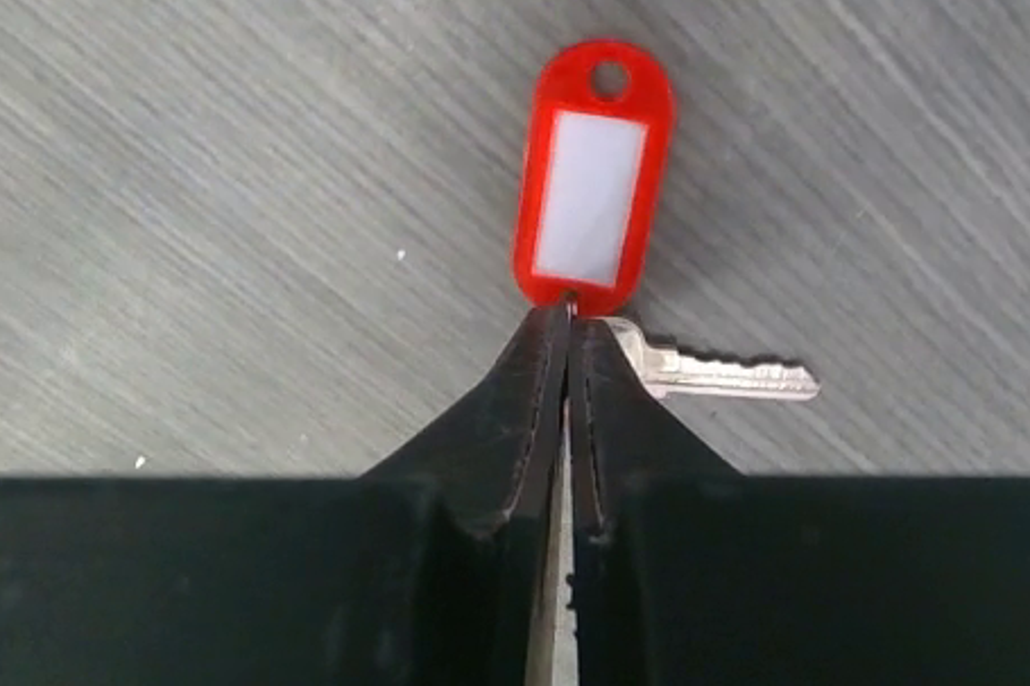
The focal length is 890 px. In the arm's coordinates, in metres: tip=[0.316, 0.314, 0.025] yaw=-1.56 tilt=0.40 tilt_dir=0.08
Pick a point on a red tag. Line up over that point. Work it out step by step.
Red tag: at (605, 112)
Where the gripper would land: (566, 300)
Error right in the image ≈ 0.005 m
Error up in the image ≈ 0.039 m
Image right, in the arm's axes = (cos(yaw), sin(yaw)) = (cos(-1.56), sin(-1.56)) = (0.011, -1.000)
Image up, in the arm's axes = (-sin(yaw), cos(yaw)) = (1.000, 0.011)
Move = error right × image right + error up × image up = 0.005 × (0.011, -1.000) + 0.039 × (1.000, 0.011) = (0.039, -0.005) m
Goal = tip + move = (0.316, 0.314) + (0.039, -0.005) = (0.355, 0.309) m
Distance to move = √(0.039² + (-0.005)²) = 0.039 m
Lined up already (within 0.02 m)? 0.039 ≥ 0.02, so no
